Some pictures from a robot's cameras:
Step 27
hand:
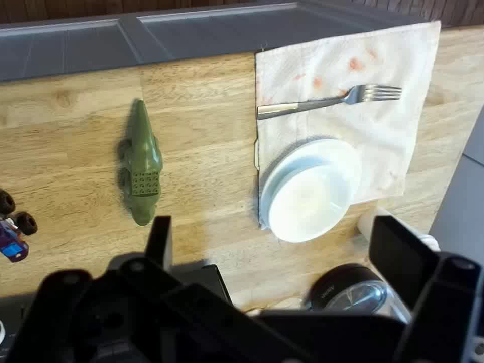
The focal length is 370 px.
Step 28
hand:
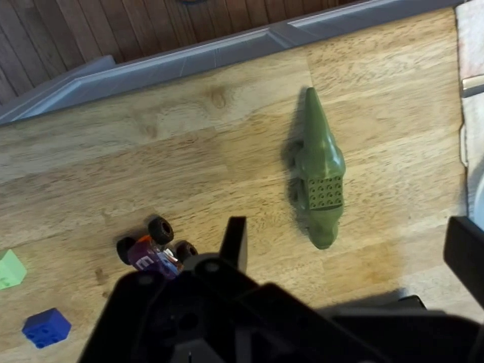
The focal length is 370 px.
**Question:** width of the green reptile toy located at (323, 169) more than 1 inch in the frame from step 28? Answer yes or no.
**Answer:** yes

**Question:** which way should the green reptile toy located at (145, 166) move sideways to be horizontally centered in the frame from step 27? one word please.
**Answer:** right

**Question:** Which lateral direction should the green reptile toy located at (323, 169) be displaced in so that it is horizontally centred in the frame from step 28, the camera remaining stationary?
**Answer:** left

